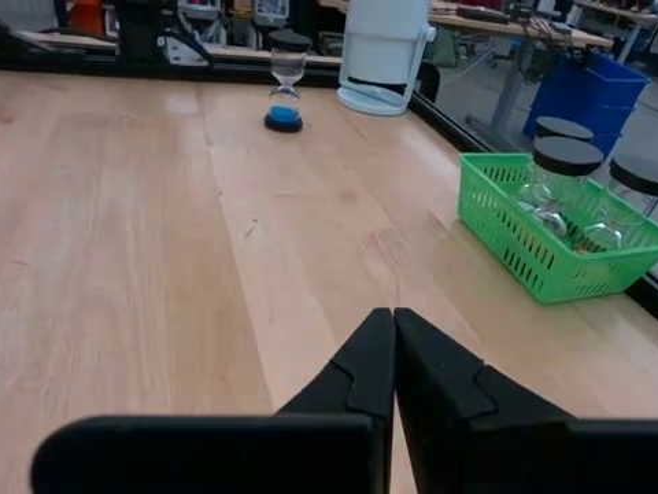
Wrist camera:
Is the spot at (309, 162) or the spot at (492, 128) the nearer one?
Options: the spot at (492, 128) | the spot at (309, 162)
the spot at (309, 162)
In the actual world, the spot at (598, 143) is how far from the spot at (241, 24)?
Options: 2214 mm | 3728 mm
2214 mm
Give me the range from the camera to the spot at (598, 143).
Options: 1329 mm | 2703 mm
2703 mm
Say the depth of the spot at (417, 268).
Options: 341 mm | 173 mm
341 mm
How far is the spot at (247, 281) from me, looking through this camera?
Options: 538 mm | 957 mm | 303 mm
303 mm
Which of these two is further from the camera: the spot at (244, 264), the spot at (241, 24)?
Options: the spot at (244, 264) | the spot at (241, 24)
the spot at (241, 24)
